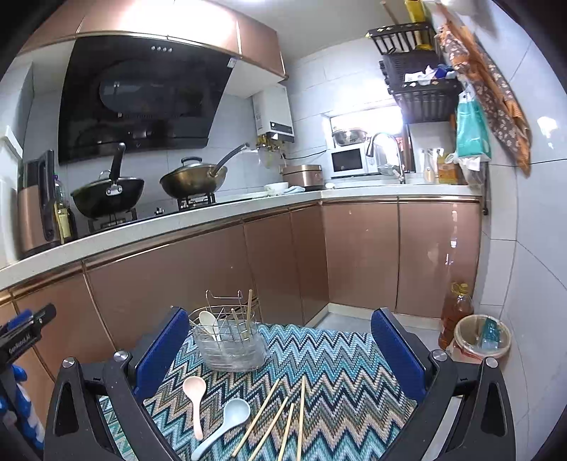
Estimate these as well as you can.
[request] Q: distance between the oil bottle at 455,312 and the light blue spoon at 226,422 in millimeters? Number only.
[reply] 1057
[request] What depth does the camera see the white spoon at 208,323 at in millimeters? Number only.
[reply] 425
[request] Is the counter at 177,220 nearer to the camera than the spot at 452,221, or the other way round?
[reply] counter at 177,220
